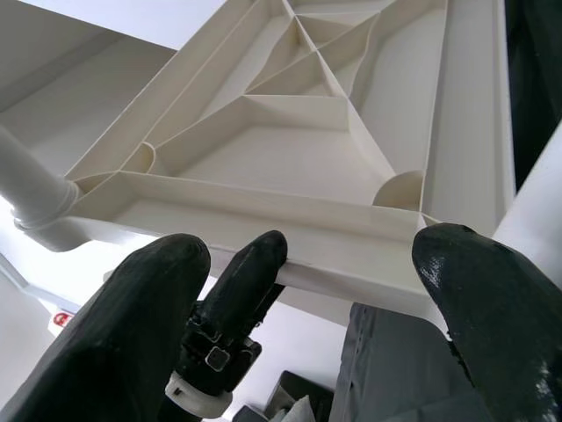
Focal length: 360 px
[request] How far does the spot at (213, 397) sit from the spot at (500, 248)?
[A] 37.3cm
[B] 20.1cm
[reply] B
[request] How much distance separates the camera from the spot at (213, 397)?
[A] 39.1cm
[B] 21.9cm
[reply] B
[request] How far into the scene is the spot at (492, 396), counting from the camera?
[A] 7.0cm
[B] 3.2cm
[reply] A
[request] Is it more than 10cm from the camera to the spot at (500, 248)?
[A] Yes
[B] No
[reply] B
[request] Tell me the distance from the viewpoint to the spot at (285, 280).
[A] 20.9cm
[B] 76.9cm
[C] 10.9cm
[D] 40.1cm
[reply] A
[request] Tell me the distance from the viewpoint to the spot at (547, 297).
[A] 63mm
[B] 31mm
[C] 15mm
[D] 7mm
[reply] A
